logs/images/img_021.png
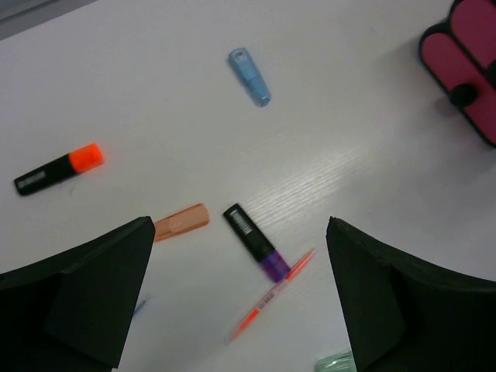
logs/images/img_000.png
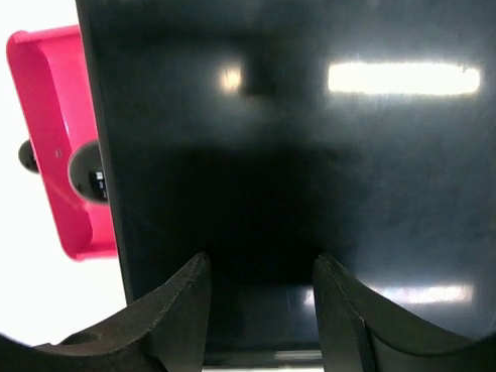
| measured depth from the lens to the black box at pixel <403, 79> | 128mm |
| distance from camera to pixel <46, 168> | 300mm |
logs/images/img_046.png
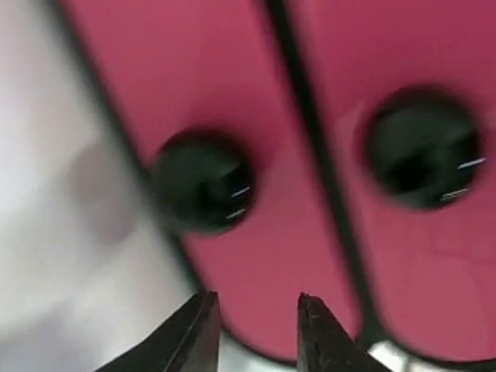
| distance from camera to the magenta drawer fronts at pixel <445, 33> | 141mm |
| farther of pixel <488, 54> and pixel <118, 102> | pixel <118, 102> |
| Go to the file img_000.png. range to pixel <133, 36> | 131mm |
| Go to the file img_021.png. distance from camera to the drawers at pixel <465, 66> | 370mm |
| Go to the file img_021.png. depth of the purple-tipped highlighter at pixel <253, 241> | 361mm |
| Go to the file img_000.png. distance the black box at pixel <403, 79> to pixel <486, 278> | 84mm |
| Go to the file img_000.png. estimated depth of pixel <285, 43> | 128mm |
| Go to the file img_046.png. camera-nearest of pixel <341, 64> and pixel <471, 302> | pixel <341, 64> |
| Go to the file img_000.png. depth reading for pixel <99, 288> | 368mm |
